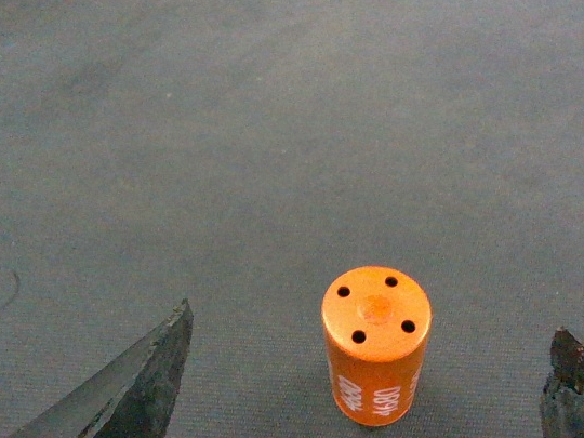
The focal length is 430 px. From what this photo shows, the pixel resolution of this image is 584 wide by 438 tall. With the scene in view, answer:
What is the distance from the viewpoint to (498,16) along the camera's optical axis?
59.2 cm

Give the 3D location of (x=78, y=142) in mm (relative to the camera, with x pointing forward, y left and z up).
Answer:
(450, 216, 78)

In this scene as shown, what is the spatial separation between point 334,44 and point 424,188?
1.006 ft

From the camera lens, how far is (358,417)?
206 millimetres

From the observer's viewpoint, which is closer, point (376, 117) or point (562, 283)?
point (562, 283)

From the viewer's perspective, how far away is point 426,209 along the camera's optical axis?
0.327 m

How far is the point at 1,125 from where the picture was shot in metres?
0.491

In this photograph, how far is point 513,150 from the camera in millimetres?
370

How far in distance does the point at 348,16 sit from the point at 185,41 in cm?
23.7

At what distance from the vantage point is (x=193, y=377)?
0.248 meters

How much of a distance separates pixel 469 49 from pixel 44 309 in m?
0.523

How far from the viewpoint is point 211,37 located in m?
0.623

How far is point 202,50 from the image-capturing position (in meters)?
0.593

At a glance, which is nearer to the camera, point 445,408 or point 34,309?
point 445,408

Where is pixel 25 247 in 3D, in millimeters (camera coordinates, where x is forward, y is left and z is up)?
(343, 206, -22)

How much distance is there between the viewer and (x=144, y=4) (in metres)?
0.756

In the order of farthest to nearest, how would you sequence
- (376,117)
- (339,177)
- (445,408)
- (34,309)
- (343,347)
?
(376,117) → (339,177) → (34,309) → (445,408) → (343,347)

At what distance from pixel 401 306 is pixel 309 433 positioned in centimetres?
9.4

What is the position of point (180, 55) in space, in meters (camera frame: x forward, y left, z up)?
(0.584, 0.147, 0.216)

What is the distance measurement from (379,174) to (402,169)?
0.84 inches

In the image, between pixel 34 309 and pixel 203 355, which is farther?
pixel 34 309

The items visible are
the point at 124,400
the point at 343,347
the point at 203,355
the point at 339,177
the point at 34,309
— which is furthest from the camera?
the point at 339,177

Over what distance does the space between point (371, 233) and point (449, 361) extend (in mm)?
108
